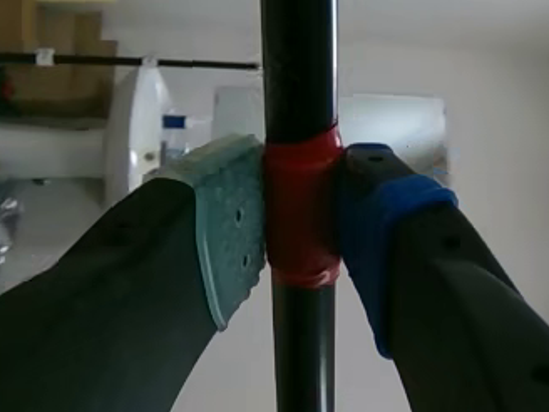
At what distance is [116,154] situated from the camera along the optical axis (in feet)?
6.956

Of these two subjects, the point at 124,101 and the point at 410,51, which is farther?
the point at 410,51

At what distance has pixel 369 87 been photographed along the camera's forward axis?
8.819 feet

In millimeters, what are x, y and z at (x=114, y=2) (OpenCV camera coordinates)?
(-573, -735, 2392)

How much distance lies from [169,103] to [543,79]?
158.3cm

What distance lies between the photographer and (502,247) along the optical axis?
259.9 cm

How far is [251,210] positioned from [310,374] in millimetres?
38

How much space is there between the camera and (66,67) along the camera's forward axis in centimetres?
232.9

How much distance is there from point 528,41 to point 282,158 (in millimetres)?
2753

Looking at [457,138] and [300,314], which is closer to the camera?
[300,314]

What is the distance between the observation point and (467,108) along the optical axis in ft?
8.827

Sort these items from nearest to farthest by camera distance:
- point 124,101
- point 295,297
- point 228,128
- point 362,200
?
point 362,200 < point 295,297 < point 124,101 < point 228,128

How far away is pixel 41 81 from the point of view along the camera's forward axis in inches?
90.54

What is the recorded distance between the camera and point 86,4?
2.350 m

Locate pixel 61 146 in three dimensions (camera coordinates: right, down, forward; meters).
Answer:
(-0.699, -0.201, 2.263)

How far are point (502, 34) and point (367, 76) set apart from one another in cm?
58.3

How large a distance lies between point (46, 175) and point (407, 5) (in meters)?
1.403

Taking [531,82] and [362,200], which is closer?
[362,200]

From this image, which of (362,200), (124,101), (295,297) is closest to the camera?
(362,200)

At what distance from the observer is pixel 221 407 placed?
7.873 feet

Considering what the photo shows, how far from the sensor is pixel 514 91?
2.705 m

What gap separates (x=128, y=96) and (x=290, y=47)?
82.04 inches

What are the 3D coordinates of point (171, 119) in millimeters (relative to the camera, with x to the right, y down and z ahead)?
(-370, -317, 2441)
